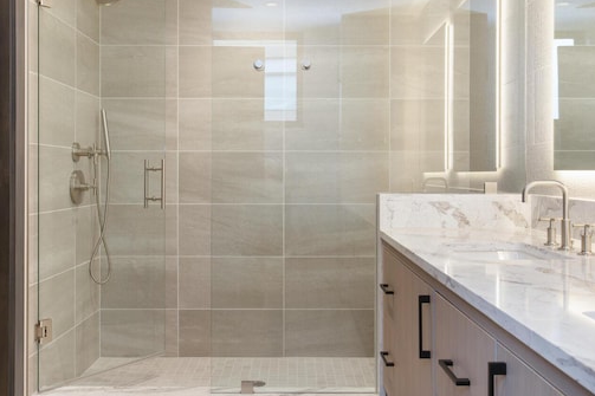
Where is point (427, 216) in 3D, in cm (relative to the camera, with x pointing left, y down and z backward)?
(-56, 8, -215)

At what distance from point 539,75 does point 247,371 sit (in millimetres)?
1753

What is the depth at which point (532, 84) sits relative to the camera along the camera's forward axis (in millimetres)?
2067

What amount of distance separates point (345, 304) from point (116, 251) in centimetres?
122

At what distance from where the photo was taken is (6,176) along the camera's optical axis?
6.77 feet

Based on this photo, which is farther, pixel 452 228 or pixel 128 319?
pixel 128 319

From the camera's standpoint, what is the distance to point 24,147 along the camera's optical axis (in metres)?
2.14

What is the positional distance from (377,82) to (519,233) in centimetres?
87

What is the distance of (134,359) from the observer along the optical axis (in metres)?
2.60

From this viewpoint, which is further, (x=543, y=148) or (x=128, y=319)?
(x=128, y=319)

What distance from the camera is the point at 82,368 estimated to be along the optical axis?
2407mm

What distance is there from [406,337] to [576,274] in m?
0.63

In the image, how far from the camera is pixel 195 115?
2.89 metres

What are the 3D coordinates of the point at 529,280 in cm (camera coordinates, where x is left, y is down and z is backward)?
(-49, 18, -107)

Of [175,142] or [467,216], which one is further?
[175,142]

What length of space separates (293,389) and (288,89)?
1.30m

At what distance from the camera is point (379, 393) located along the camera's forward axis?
7.03 ft

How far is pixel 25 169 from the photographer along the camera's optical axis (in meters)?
2.15

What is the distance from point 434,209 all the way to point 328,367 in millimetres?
842

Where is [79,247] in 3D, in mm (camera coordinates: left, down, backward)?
(1074, 244, -2468)

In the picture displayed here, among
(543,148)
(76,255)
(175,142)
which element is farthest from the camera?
(175,142)

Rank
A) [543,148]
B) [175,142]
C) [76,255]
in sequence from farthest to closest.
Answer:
1. [175,142]
2. [76,255]
3. [543,148]

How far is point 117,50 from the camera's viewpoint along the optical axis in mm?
2587
